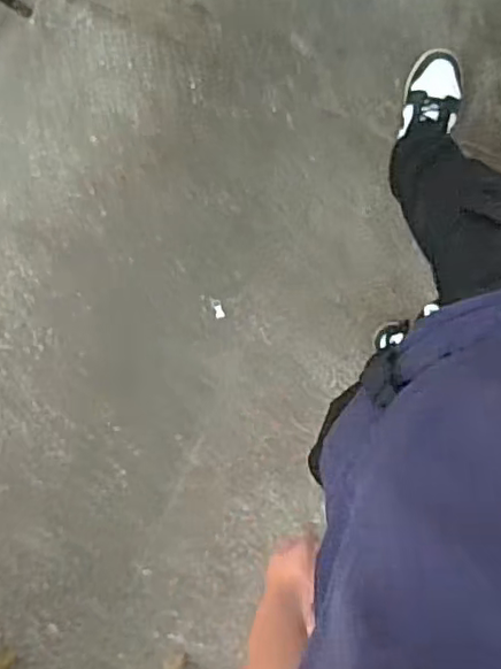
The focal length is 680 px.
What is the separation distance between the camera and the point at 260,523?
1495 millimetres

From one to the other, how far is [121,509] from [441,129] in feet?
3.463

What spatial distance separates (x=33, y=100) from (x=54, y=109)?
0.170 ft

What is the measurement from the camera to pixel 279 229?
1.397m

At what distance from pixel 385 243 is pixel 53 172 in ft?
2.413

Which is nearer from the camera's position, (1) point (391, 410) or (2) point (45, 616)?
(1) point (391, 410)

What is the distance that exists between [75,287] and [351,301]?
0.602 meters

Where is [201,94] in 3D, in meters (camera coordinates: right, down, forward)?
(-0.103, -0.502, 1.368)

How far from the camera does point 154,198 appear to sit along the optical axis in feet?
4.722

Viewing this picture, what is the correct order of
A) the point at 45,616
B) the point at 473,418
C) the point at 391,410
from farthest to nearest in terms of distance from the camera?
the point at 45,616
the point at 391,410
the point at 473,418

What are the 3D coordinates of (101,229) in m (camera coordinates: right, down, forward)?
(-0.328, -0.234, 1.477)

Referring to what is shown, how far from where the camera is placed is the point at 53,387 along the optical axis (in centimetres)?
155.4

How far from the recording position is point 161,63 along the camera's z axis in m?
1.380

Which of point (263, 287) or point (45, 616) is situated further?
point (45, 616)

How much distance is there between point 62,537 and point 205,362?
1.739 feet

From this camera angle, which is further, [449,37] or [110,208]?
[110,208]

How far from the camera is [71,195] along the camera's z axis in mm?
1465

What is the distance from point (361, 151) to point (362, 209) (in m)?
0.119

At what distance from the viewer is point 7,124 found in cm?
146.3

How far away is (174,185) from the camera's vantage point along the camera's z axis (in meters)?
1.424

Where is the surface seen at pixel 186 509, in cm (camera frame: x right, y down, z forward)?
(-13.8, 36.8, 154.3)

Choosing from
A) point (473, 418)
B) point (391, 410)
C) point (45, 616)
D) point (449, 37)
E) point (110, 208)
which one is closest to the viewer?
point (473, 418)

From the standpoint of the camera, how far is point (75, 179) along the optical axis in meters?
1.460
